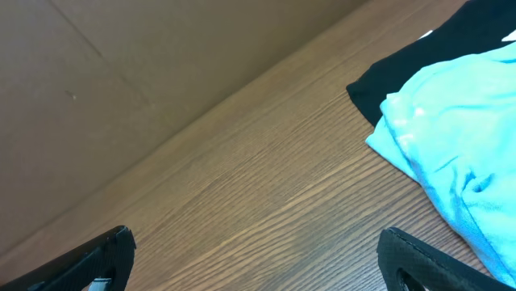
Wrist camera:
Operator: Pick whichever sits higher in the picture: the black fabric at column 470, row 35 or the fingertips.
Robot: The black fabric at column 470, row 35 is higher in the picture.
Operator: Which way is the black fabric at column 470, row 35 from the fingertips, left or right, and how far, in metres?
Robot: Close to 0.280m to the right.
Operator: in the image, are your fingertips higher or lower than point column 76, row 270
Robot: In the image, the fingertips appear higher than point column 76, row 270.
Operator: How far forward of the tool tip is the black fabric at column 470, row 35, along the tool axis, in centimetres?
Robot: About 30.0cm.
